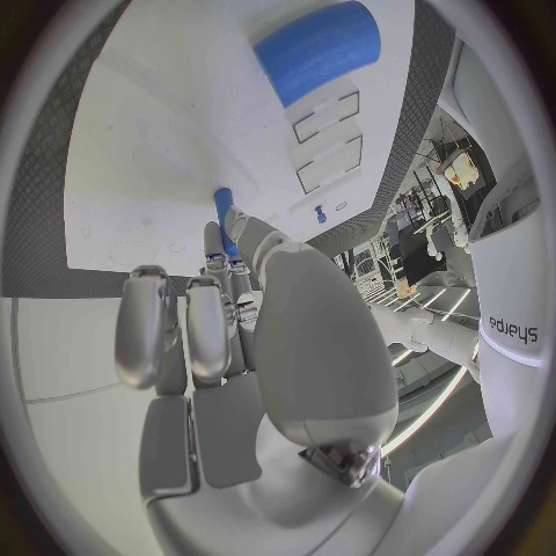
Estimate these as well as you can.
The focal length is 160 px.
[request] Guess how far the board @ (175, 129) is from the lens. Use cm. Roughly is fine.
[reply] 7
[request] Report the depth difference of pixel (221, 209) with respect to pixel (194, 140). Use cm. Roughly is fine.
[reply] 4
[request] Is pixel (385, 199) or is pixel (251, 177) the farther one from the camera?
[reply] pixel (385, 199)
[request] Checking: how far is pixel (238, 175) from my camera right now? Use cm. Roughly is fine.
[reply] 13
